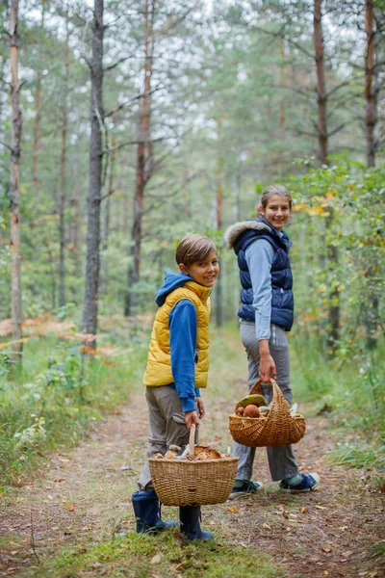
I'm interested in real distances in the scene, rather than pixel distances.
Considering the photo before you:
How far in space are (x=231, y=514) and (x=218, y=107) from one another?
765 inches

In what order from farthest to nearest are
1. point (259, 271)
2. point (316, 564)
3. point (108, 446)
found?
point (108, 446) > point (259, 271) > point (316, 564)

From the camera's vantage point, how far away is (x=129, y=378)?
856cm

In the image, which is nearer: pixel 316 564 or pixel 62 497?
pixel 316 564

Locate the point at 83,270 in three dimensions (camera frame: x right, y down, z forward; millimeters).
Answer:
(-5615, -965, 27328)

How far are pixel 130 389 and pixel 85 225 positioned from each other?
56.2 feet

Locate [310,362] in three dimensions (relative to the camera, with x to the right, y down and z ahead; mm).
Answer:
(2048, 1279, 9234)

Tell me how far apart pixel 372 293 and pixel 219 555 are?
4.47 m

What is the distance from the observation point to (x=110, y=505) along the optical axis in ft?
12.6

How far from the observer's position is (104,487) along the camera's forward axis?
425 cm

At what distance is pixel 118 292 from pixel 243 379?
15684 millimetres

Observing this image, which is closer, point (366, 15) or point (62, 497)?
point (62, 497)

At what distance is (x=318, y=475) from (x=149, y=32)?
962 cm

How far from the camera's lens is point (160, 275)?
1992cm

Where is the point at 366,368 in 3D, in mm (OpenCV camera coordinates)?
(1991, 910, 6094)

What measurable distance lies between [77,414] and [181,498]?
10.9 ft

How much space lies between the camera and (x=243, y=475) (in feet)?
13.5

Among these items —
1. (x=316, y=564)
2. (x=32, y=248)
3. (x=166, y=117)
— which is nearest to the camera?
(x=316, y=564)

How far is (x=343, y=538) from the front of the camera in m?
3.23

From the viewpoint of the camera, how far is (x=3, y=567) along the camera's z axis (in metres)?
2.72

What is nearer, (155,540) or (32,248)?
(155,540)

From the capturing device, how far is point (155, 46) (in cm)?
1138

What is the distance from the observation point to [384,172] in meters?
6.62
